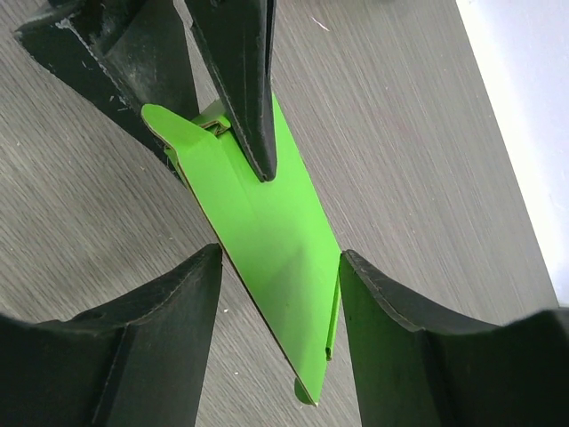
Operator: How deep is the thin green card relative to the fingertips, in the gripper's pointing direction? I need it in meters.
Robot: 0.006 m
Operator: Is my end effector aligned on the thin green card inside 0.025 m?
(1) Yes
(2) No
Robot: 1
